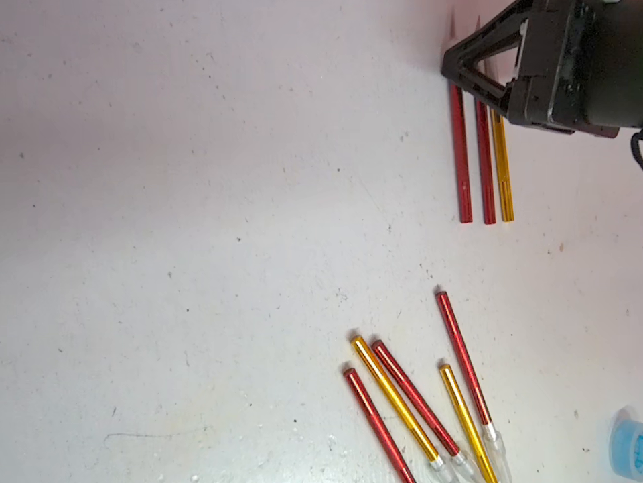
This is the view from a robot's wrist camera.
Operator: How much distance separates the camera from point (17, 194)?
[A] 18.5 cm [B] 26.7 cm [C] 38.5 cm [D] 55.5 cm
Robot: [A] 18.5 cm
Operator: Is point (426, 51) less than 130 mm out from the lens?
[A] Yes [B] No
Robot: [B] No
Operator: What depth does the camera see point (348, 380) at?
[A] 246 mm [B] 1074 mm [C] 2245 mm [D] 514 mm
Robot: [A] 246 mm
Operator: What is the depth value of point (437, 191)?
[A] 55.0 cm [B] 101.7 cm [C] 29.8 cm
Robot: [C] 29.8 cm
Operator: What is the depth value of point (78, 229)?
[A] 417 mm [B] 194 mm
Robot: [B] 194 mm
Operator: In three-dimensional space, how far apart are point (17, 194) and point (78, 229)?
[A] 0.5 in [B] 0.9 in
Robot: [B] 0.9 in
